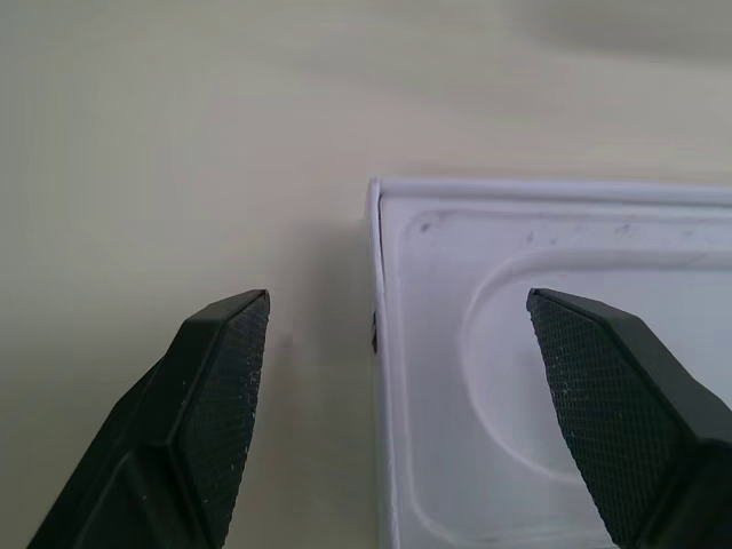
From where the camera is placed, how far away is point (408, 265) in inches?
4.65

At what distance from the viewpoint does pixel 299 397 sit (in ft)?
0.356

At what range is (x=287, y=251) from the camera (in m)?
0.124

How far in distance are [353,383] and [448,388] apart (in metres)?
0.023

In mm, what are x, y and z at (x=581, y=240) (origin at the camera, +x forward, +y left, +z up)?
(133, -65, 10)

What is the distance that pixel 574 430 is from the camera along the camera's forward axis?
0.081m

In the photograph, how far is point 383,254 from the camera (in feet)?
0.378

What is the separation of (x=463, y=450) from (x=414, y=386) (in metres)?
0.019

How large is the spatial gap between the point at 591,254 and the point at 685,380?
7.7cm

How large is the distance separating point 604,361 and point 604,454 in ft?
0.048

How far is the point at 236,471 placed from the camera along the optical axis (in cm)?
7.5

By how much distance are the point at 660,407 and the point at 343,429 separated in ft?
0.219

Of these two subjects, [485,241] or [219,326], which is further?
[485,241]

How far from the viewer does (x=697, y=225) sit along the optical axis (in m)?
0.141

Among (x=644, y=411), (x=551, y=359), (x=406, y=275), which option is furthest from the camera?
(x=406, y=275)

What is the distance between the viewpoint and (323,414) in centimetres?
10.8

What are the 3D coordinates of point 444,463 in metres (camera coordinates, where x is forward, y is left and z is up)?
(0.105, -0.020, -0.044)

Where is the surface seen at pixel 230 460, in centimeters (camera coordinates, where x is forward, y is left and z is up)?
(7.2, 2.1, -3.0)

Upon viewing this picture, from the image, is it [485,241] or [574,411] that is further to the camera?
[485,241]

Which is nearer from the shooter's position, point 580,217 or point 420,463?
point 420,463

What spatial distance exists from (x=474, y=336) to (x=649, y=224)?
0.070 meters

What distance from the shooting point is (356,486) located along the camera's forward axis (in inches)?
4.01

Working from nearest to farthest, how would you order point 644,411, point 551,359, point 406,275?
1. point 644,411
2. point 551,359
3. point 406,275
